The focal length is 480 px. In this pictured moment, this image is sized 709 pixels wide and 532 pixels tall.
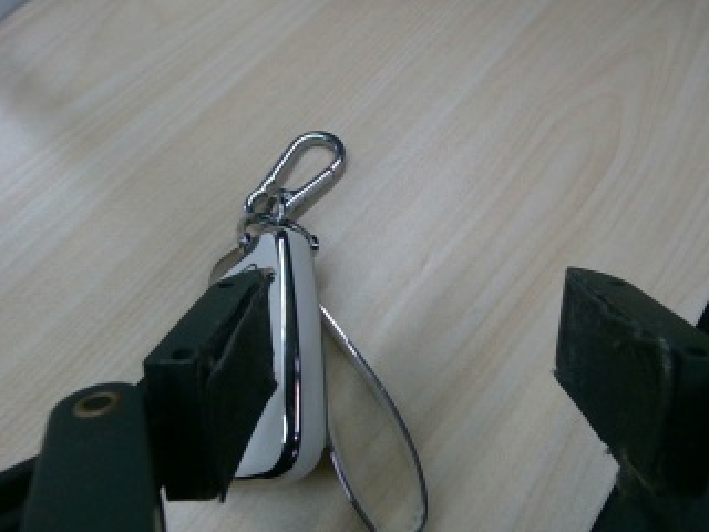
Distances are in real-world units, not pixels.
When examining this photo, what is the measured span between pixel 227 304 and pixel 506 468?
0.10 m

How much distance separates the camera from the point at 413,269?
0.16 metres

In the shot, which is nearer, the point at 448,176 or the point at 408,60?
the point at 448,176

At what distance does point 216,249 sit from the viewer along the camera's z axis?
6.67 inches

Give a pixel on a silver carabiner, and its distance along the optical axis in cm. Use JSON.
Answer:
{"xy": [306, 167], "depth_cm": 18.1}

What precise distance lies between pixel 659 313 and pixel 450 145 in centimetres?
11.9

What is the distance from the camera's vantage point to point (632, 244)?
158 mm

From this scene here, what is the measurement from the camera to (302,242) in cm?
13.8

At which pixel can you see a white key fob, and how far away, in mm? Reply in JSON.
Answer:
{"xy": [293, 366], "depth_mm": 121}

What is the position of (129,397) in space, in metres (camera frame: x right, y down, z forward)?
(-0.031, 0.018, 0.068)

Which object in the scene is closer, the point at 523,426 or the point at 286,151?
the point at 523,426

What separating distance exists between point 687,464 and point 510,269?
9.7cm

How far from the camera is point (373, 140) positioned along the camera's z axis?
7.24 inches

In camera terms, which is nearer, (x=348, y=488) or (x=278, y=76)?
(x=348, y=488)

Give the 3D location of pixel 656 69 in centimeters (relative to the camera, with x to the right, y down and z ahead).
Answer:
(12.4, -8.0, 18.9)

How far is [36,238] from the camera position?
0.18 m

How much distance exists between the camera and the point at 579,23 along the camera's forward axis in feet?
0.67

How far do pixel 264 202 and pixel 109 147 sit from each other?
0.07 metres

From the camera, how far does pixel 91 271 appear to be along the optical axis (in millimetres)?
170
